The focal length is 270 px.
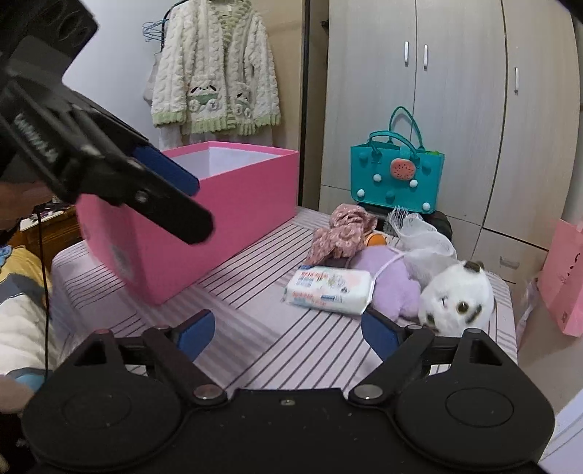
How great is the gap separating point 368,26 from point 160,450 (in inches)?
46.88

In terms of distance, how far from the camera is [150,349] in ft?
0.24

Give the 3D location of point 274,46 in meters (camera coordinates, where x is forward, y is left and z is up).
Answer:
(1.038, 0.061, 1.003)

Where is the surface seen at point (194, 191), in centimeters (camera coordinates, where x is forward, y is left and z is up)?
(20.2, 7.3, 4.9)

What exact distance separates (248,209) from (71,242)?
1065 millimetres

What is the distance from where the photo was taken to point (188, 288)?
0.928 ft

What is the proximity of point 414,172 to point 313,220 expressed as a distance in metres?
0.51

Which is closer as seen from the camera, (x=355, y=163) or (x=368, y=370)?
(x=368, y=370)

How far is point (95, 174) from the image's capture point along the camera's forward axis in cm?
7.4

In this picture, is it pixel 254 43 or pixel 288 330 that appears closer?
pixel 288 330

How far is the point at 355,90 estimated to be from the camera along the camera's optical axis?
35.15 inches

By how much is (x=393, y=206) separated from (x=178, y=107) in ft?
2.77

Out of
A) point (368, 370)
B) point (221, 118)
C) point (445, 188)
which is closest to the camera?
point (368, 370)

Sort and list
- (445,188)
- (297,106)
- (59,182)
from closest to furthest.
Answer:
(59,182)
(445,188)
(297,106)

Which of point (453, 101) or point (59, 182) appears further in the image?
point (453, 101)

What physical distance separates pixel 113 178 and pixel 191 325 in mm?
68

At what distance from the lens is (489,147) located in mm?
724

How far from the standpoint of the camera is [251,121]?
109.3 centimetres

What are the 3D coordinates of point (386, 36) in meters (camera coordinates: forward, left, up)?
(0.724, -0.372, 0.813)

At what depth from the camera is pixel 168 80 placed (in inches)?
30.57

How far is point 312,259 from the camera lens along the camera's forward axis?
296 mm

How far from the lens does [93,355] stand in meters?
0.07

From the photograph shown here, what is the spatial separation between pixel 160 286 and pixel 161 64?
37.65 inches
